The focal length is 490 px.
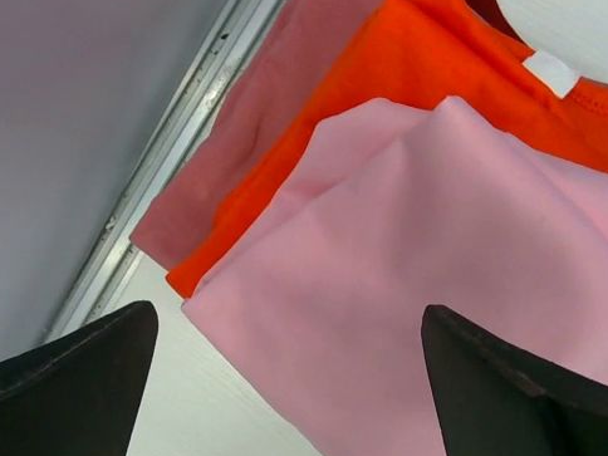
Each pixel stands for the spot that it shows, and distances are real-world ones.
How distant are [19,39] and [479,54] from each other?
0.682ft

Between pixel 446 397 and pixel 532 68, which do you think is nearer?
pixel 446 397

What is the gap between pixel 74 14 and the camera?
0.241m

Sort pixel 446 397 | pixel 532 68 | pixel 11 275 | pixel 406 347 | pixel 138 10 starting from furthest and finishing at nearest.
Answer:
pixel 11 275
pixel 138 10
pixel 532 68
pixel 406 347
pixel 446 397

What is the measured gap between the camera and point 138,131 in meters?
0.355

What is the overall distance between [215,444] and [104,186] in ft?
0.655

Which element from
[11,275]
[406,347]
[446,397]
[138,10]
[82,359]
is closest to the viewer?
[82,359]

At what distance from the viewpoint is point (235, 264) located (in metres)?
0.224

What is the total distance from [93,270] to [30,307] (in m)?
0.052

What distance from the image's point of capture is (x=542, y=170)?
198 mm

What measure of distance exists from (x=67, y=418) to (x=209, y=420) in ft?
0.862

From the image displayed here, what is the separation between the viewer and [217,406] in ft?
1.100

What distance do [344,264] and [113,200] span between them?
228mm

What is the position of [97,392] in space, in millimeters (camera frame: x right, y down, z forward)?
(-46, 37, 107)

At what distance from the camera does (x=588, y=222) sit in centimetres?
18.9

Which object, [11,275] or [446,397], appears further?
[11,275]

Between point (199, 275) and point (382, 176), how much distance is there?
109 millimetres

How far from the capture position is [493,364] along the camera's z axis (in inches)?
3.64

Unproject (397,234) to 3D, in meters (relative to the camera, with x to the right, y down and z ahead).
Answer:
(0.040, 0.003, 0.209)

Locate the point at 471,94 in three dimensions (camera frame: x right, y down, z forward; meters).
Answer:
(0.079, -0.062, 0.232)

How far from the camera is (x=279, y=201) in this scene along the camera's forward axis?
0.234 meters

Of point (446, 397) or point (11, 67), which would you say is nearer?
point (446, 397)

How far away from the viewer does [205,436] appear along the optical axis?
337 mm
